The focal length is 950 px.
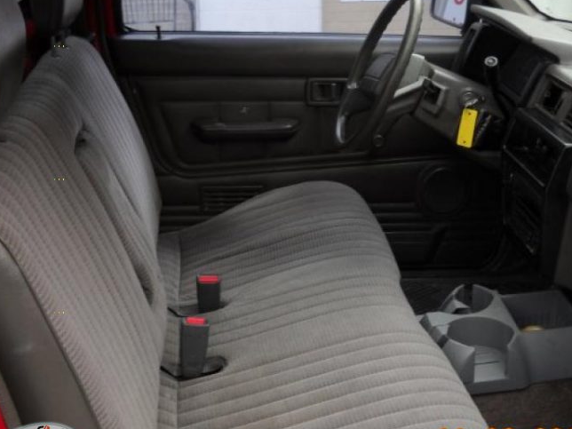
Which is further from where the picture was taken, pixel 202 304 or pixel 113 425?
pixel 202 304

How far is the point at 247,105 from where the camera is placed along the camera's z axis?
9.16 feet

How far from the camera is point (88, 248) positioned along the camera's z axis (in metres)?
1.49

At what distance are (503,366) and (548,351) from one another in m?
0.11

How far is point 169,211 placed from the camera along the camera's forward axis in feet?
9.26

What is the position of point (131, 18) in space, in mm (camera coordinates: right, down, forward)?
(-464, -588, 2852)

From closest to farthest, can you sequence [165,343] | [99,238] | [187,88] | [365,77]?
[99,238] < [165,343] < [365,77] < [187,88]

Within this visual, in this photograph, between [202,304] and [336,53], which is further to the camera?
[336,53]

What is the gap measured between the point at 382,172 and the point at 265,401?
1276 mm

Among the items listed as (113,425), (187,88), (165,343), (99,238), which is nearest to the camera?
(113,425)

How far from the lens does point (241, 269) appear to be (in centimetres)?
223

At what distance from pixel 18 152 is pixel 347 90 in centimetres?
118

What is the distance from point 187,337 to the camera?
1809 millimetres

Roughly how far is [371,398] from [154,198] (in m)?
0.98

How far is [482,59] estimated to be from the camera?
102 inches

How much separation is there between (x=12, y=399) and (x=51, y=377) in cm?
6

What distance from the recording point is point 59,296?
124 centimetres

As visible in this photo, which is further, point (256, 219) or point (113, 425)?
point (256, 219)

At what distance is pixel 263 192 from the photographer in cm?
281

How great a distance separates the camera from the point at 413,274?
2799 millimetres

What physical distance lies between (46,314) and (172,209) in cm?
164

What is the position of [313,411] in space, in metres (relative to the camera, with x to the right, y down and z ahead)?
(0.05, 0.33, 1.59)

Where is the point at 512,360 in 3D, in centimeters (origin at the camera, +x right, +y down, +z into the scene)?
(53, 34, 223)
